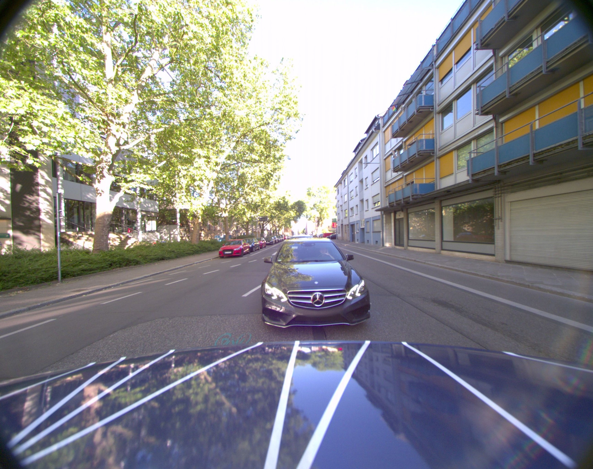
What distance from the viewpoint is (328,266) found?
457 centimetres

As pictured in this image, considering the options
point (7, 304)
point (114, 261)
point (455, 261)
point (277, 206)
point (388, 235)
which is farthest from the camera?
point (277, 206)

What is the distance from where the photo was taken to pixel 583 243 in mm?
6438

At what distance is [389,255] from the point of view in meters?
15.0

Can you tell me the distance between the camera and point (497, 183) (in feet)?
29.3

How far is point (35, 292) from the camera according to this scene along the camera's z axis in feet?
22.3

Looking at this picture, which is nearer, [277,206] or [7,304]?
[7,304]

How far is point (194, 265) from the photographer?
13.1 metres

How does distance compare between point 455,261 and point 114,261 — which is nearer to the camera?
point 114,261

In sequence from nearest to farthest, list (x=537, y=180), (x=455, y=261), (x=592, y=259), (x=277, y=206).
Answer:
(x=592, y=259) < (x=537, y=180) < (x=455, y=261) < (x=277, y=206)

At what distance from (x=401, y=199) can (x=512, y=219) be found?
6725 mm

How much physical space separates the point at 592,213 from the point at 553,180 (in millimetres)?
1540

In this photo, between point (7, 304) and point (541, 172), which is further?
point (541, 172)

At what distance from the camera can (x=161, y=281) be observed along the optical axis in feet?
28.5

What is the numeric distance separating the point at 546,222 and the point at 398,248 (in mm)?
11219

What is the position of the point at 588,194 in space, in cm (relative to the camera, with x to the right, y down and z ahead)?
(880, -129, 631)

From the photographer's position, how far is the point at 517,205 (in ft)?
27.4

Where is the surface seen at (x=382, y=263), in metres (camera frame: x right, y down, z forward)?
(4.70, 1.49, 11.49)

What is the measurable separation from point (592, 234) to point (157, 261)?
61.4ft

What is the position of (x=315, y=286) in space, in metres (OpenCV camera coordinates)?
(0.27, 0.76, 3.17)

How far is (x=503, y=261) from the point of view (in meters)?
8.85

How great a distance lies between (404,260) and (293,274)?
35.9 feet

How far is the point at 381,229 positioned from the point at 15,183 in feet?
88.2
